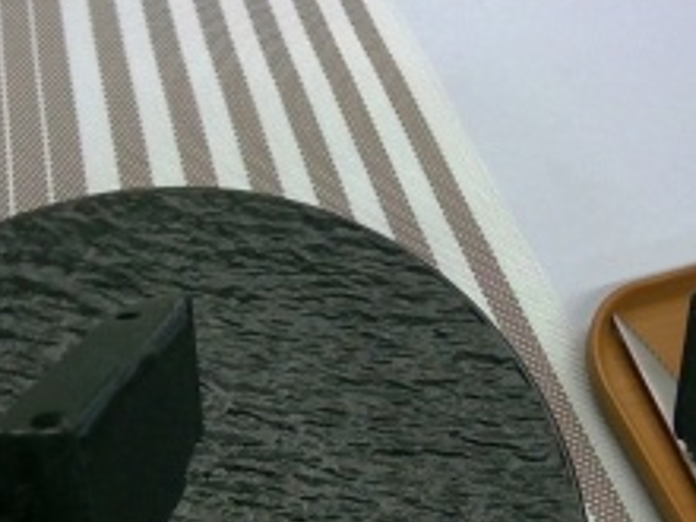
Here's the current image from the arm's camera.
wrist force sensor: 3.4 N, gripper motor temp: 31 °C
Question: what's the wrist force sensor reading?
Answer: 3.4 N

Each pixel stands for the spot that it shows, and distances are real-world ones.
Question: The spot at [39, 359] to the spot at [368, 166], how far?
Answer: Roughly 14.0 centimetres.

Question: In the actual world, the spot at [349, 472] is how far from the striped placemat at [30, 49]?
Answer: Estimated: 22.2 centimetres.

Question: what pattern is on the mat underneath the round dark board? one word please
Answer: stripes

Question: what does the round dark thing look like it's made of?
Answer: slate or dark textured stone

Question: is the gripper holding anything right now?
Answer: no, nothing visible

